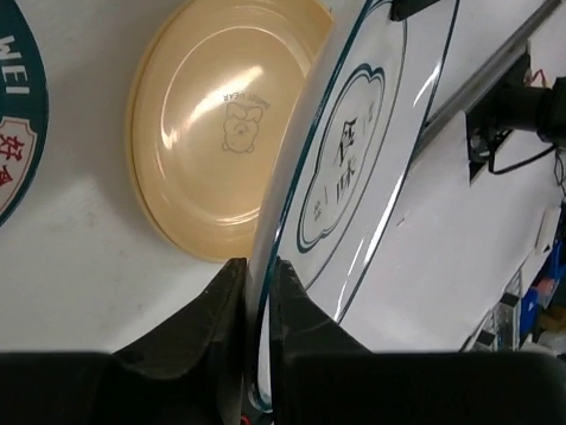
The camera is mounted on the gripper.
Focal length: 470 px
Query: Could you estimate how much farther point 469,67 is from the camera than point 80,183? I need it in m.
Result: about 0.318 m
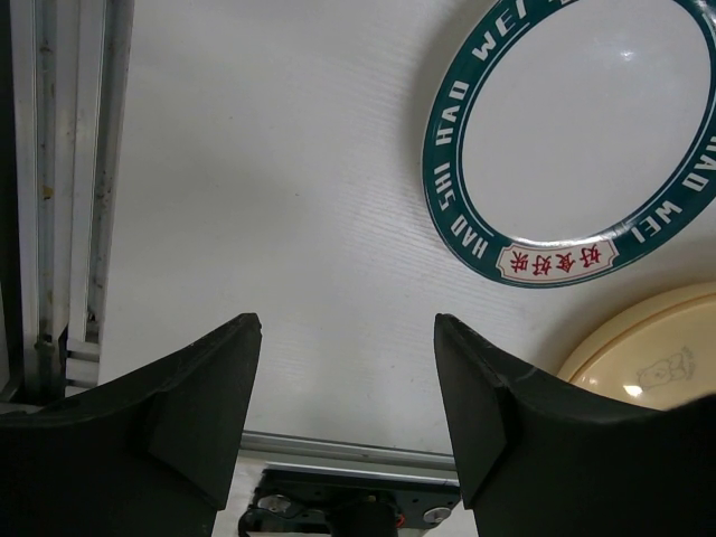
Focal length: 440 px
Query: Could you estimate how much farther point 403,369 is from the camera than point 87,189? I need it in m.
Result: about 0.090 m
